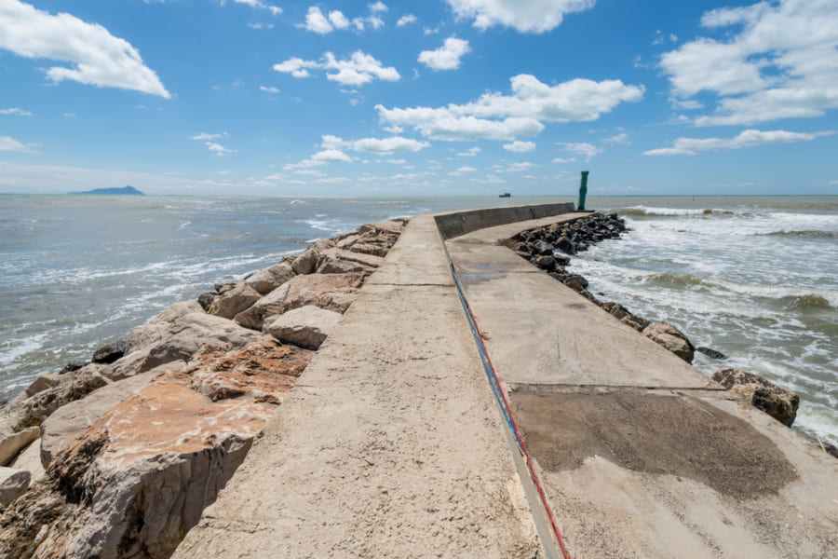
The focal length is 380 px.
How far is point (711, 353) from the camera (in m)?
4.215
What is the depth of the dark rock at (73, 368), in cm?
446.9
